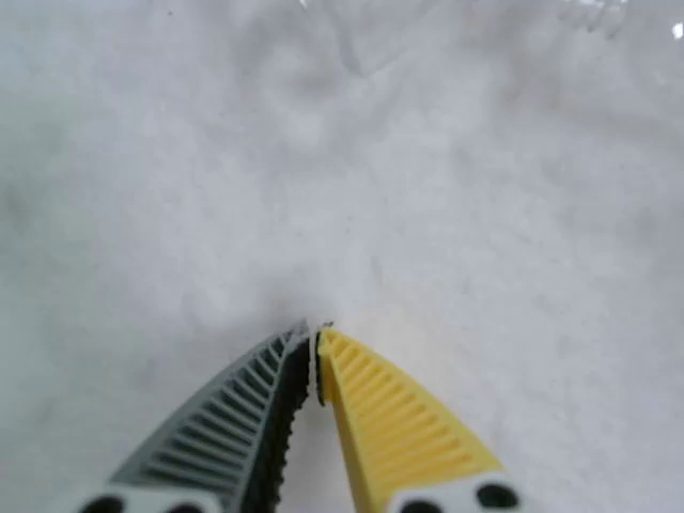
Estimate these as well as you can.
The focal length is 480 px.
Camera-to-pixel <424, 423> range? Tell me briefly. 10.5 centimetres from the camera.
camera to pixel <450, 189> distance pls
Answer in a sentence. That's 13.5 centimetres.
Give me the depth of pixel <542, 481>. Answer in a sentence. The camera is 12.4 centimetres from pixel <542, 481>.
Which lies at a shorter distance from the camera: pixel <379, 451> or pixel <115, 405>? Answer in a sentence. Pixel <379, 451> is closer to the camera.
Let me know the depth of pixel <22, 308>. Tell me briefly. Somewhere near 13.5 centimetres.
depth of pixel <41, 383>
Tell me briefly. 13.5 centimetres or so.
